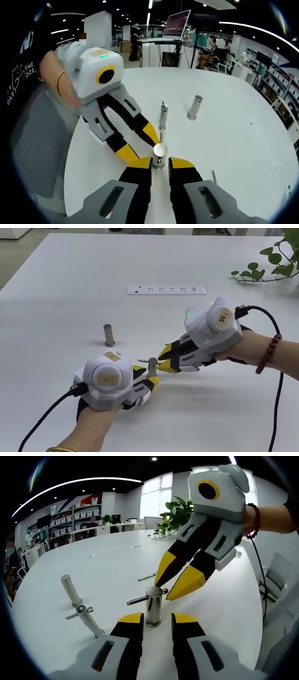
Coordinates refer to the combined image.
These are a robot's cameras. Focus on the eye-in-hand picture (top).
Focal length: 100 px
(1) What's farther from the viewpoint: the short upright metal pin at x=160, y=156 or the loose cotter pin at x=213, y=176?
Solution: The loose cotter pin is farther.
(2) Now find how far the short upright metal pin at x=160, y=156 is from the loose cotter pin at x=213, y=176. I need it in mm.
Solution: Roughly 132 mm.
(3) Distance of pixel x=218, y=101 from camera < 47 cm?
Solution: Yes.
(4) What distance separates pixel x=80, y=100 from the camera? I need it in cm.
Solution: The depth is 10.2 cm.
